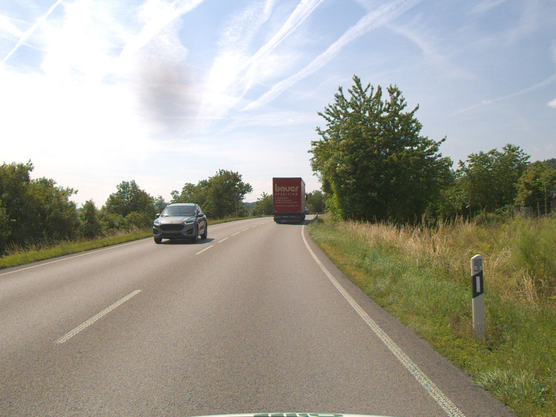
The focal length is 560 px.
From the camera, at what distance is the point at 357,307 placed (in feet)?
28.4

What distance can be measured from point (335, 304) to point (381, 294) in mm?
1212

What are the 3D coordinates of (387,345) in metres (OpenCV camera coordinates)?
(1.22, 1.45, 6.29)

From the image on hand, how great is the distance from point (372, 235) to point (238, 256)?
7.01 metres

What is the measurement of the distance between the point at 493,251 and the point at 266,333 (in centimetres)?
801

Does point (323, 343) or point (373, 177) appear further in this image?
point (373, 177)

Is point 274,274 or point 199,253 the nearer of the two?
point 274,274

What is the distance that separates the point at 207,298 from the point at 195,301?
31 cm

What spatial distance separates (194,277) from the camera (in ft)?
39.7

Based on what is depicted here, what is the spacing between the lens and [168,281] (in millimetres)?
11361

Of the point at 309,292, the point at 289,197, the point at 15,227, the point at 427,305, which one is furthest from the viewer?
the point at 289,197

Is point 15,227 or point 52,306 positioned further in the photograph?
point 15,227

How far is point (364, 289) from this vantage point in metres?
10.6

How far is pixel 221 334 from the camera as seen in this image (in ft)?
21.9

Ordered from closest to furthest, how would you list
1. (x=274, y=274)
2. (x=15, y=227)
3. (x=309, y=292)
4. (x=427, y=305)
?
(x=427, y=305), (x=309, y=292), (x=274, y=274), (x=15, y=227)

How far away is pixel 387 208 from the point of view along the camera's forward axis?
41253 mm

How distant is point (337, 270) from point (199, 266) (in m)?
3.48

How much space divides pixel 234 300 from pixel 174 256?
8189 millimetres

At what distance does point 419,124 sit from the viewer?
3443 cm

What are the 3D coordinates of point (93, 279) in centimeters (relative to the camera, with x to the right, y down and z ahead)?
(-387, 143, 1170)

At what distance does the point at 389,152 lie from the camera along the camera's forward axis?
3423 cm

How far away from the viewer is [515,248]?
1080 cm

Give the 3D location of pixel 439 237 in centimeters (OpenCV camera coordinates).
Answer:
(482, 81, 1684)
